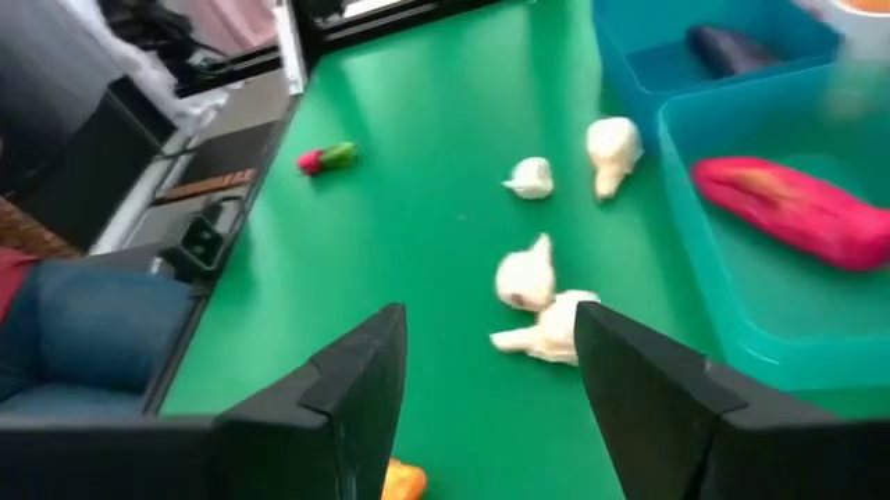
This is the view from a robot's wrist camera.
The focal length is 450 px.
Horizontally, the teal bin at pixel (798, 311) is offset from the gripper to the right.
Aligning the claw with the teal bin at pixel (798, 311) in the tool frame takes 19.1 cm to the right and 6.6 cm down.
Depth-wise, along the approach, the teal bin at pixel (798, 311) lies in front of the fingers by 13.1 cm.
